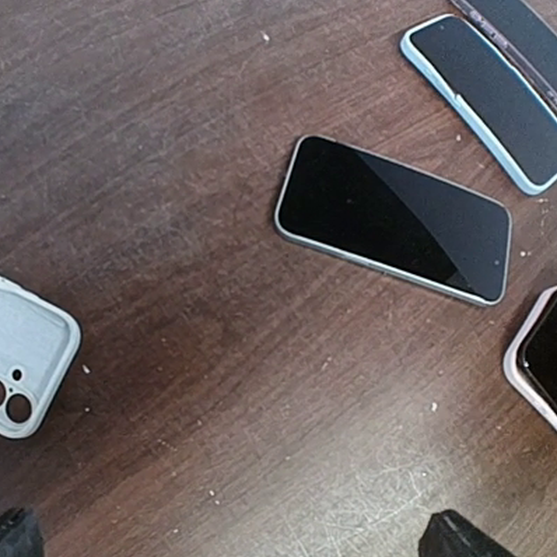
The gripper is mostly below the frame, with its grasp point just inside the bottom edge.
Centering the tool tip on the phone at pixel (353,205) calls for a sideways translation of 7.0cm to the right.
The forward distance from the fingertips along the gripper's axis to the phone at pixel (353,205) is 20.1cm.
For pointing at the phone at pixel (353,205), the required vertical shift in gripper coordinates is up.
